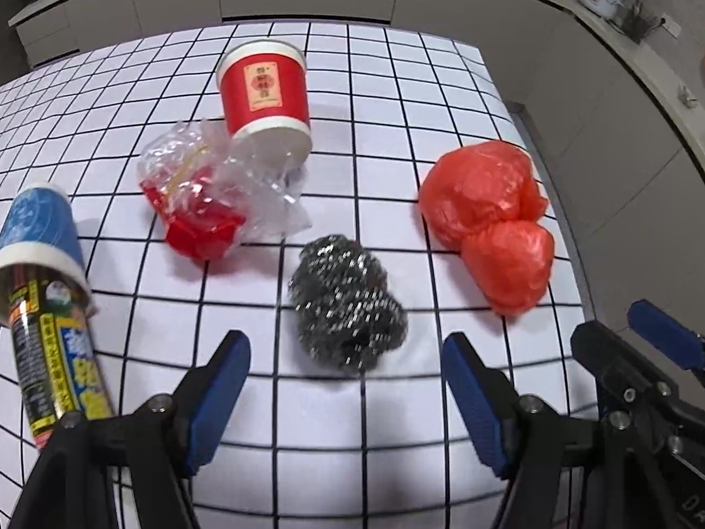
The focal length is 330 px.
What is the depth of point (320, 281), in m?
0.142
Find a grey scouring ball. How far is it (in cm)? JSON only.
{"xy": [347, 305], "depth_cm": 13.3}
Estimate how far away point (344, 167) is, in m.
0.227
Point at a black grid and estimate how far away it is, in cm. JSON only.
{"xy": [407, 479], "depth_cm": 13.9}
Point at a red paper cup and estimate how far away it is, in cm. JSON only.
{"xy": [268, 95], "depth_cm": 17.8}
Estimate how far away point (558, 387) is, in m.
0.166
